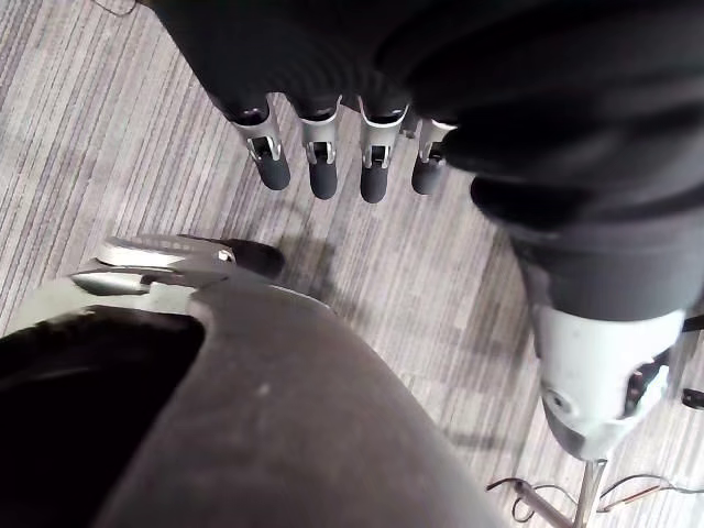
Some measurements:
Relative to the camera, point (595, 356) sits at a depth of 9.0 centimeters.
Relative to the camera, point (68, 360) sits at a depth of 9.4 centimeters.
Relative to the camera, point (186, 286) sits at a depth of 15.2 centimeters.
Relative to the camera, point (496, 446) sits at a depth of 73.4 centimeters.
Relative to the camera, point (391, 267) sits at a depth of 64.2 centimeters.
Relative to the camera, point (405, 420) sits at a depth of 9.1 centimeters.
